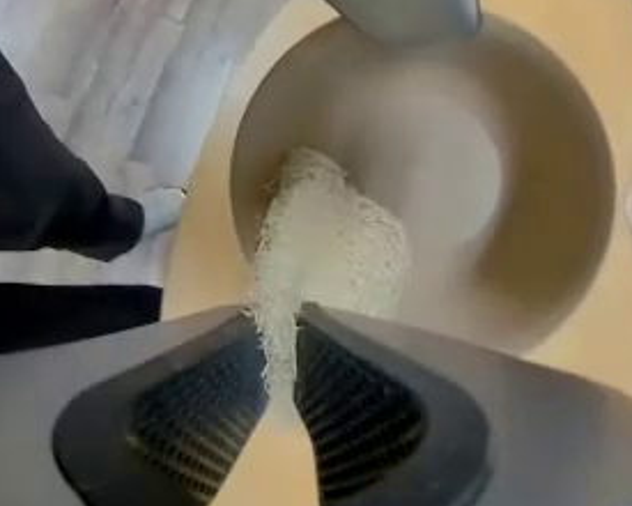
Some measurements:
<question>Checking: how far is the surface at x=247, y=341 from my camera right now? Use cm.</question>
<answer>10.5 cm.</answer>
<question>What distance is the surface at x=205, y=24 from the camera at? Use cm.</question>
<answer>78.9 cm.</answer>
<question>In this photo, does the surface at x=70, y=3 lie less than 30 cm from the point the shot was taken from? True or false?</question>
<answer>False.</answer>
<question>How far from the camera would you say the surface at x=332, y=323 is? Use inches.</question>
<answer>4.2 in.</answer>
